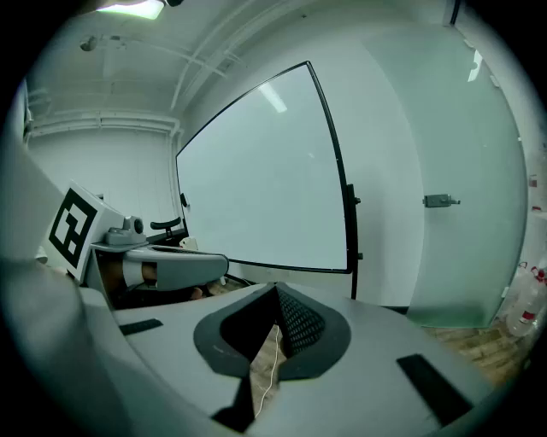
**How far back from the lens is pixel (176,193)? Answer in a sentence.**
Pixel (176,193) appears at a camera distance of 199.9cm.

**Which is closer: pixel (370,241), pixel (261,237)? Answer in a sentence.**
For pixel (370,241) versus pixel (261,237), closer to the camera is pixel (261,237).

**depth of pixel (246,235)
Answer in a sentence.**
The distance from the camera to pixel (246,235) is 65.1cm.

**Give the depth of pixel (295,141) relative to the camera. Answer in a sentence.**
Pixel (295,141) lies at roughly 44.4cm from the camera.

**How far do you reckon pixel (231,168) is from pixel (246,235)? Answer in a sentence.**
The actual distance between pixel (231,168) and pixel (246,235) is close to 36.0cm.

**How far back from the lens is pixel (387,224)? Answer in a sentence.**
The estimated depth of pixel (387,224) from the camera is 65.4cm.

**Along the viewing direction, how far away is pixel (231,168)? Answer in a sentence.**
The depth of pixel (231,168) is 62.8cm.

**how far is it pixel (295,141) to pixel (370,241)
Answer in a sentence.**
The estimated distance from pixel (370,241) to pixel (295,141) is 76.0cm.

